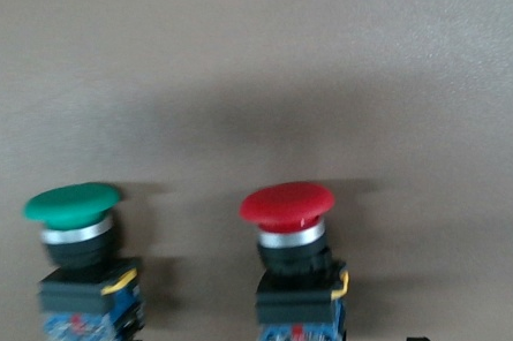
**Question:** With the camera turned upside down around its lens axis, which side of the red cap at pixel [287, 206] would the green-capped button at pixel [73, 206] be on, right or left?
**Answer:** right

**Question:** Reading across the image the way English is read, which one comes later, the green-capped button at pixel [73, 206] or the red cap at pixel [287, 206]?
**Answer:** the red cap

